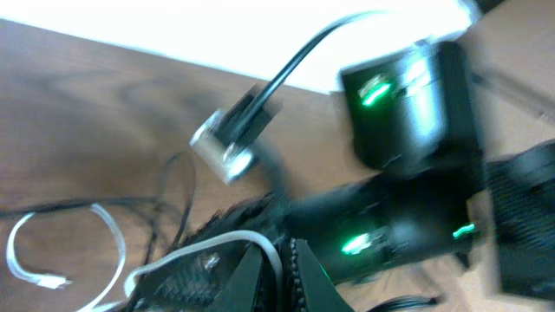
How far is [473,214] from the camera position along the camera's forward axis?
145mm

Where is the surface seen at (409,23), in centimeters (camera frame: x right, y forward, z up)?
(31.3, 67.2, 31.9)

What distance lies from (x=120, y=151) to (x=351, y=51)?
0.566m

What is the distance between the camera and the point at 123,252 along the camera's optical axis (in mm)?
328

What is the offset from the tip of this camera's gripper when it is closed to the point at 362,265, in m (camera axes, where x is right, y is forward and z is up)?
(0.048, 0.063, -0.028)

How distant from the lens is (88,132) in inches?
14.36

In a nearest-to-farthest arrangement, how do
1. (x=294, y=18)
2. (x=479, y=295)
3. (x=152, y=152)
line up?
(x=152, y=152), (x=294, y=18), (x=479, y=295)

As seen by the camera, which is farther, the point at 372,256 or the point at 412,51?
the point at 372,256

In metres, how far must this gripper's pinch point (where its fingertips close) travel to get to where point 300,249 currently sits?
0.015

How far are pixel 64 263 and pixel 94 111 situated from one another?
0.647 feet

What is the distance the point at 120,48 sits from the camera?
0.453 meters

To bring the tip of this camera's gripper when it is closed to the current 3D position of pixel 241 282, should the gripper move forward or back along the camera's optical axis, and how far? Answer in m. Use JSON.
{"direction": "back", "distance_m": 0.030}

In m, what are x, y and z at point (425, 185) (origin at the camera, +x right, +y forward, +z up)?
(0.080, 0.155, -0.016)

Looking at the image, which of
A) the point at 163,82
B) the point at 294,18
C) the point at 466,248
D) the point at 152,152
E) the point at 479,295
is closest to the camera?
the point at 466,248

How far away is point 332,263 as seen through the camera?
0.158 meters

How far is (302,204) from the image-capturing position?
0.178 metres

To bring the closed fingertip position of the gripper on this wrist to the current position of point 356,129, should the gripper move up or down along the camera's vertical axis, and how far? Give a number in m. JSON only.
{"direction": "up", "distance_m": 0.048}

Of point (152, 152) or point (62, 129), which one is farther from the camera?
point (152, 152)

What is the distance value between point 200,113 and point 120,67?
14.0 cm

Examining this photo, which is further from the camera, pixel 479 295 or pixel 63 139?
pixel 479 295

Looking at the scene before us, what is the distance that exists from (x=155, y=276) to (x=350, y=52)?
0.674 meters

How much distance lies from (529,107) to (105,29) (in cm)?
91.6

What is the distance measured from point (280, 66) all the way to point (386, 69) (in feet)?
1.843

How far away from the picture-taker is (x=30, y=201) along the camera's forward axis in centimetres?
29.6

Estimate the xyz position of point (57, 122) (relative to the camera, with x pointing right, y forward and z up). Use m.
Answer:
(-0.276, 0.346, 0.042)

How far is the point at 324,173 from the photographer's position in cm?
64.4

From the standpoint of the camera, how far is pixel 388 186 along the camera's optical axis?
162 millimetres
